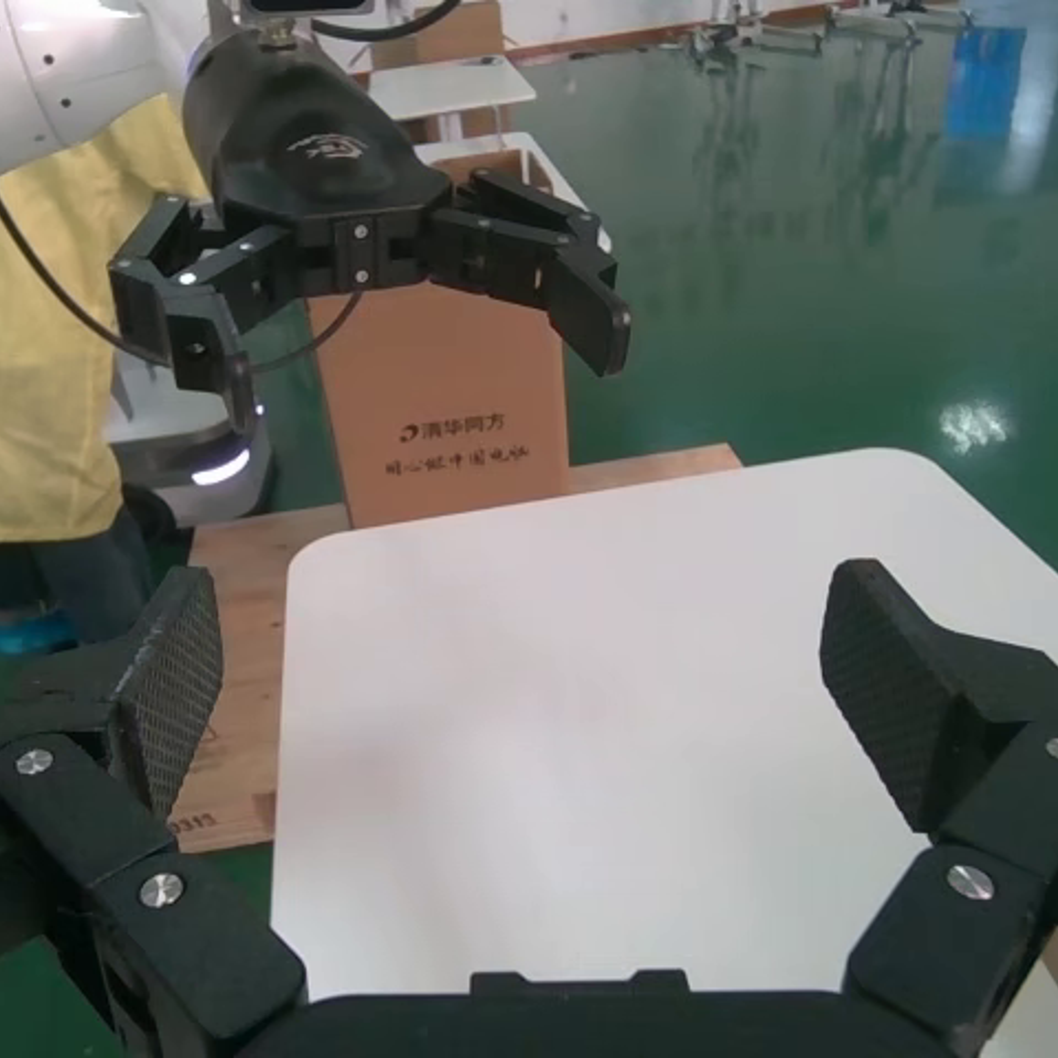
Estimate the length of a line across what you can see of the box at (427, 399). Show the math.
True span ≈ 38.3 cm
Opposite edges: (330, 415), (562, 378)
Span in pixels = sqrt((562 - 330)^2 + (415 - 378)^2) = 235 px
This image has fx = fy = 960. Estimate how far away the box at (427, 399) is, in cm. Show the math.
Depth = focal length * true span / span in pixels = 960 * 38.3 / 235 = 156.5 cm
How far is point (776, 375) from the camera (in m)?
2.497
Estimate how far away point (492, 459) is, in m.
1.632
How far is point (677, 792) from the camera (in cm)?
57.9
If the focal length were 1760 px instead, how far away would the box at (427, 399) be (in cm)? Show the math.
Depth = focal length * true span / span in pixels = 1760 * 38.3 / 235 = 286.8 cm
